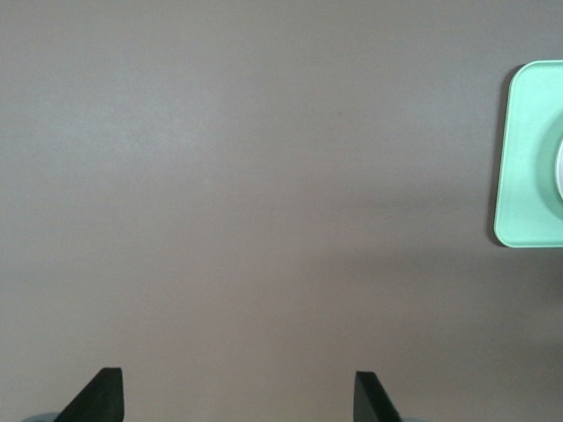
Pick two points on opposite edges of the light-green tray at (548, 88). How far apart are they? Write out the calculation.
Physical size ≈ 26.9 cm
Edges: (539, 61), (539, 247)
Size in the image = 247 - 61 = 186 px
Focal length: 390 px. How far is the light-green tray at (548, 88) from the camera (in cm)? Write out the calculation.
Depth = focal length * physical size / size in the image = 390 * 26.9 / 186 = 56.4 cm
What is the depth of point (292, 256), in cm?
61.8
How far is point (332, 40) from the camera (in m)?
0.552
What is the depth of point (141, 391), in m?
0.674
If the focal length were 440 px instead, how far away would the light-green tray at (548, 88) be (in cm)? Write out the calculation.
Depth = focal length * physical size / size in the image = 440 * 26.9 / 186 = 63.6 cm
